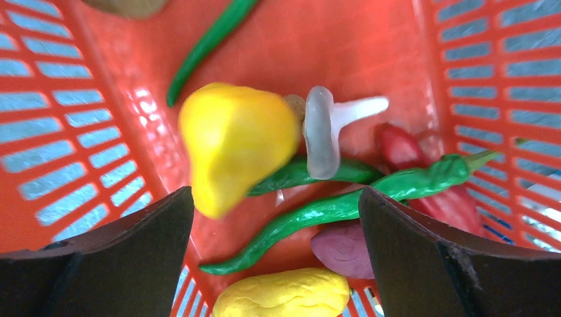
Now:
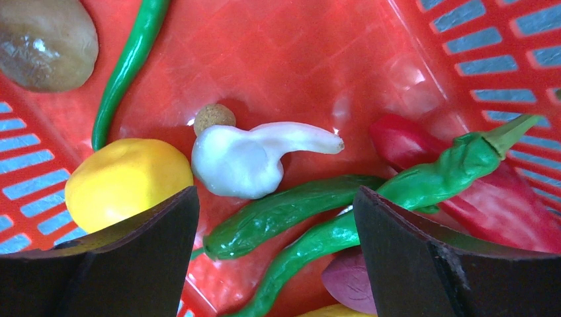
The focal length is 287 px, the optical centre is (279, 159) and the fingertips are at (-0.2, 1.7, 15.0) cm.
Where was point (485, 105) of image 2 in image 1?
[461, 138]
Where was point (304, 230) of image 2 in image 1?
[308, 200]
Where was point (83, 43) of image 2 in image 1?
out of view
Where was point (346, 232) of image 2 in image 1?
[346, 207]
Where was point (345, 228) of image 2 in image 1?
[345, 204]
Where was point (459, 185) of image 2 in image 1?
[440, 187]
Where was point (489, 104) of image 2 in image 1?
[465, 138]
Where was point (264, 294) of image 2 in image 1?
[255, 249]
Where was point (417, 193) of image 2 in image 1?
[408, 187]
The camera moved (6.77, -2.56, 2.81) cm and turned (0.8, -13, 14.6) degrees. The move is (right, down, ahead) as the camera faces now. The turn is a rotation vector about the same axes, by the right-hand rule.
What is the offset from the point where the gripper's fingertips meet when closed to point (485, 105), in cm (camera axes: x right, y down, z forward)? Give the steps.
In image 1: (461, 138)
Lens distortion: small
With the camera's turn undone = (461, 138) rotated by (-0.8, 13, -14.6) degrees = (554, 75)
Parallax in x = 554 - 485 = 69 px
Pixels from centre = 554 - 279 = 275 px
Depth = (focal length * move right - pixels from centre * move ahead) / parallax = (287 * 6.77 - 275 * 2.81) / 69 = (1942.99 - 772.75) / 69 = 1170.24 / 69 = 17.0 cm
Right of the camera: about 12.4 cm
Down from the camera: about -3.3 cm
From the fingertips = (right, down, depth) - fingertips = (12.4, -3.3, 17.0) - (-0.2, 1.7, 15.0) = (12.6, -5.0, 2.0) cm
Is that point where the fingertips would close? no
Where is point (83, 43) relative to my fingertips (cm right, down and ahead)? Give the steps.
In image 1: out of view, so can't triangulate
Depth by eye: about 18.4 cm
Right of the camera = (x - centre x) * depth / focal length = (83 - 279) * 18.4 / 287 = -12.6 cm
Down from the camera = (y - centre y) * depth / focal length = (43 - 159) * 18.4 / 287 = -7.4 cm
From the fingertips = (right, down, depth) - fingertips = (-12.6, -7.4, 18.4) - (-0.2, 1.7, 15.0) = (-12.4, -9.1, 3.4) cm
Is that point where the fingertips would close? no
